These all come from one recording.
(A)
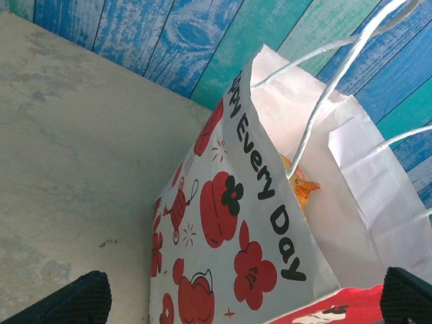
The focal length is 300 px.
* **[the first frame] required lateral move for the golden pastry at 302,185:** right
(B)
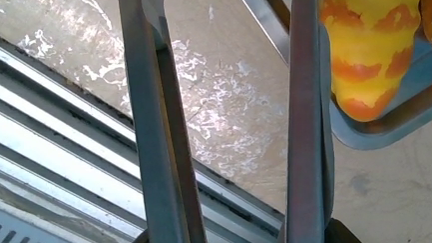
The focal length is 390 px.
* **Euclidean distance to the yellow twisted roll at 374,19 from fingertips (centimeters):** 15.5
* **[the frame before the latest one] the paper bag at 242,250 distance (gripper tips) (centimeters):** 9.8
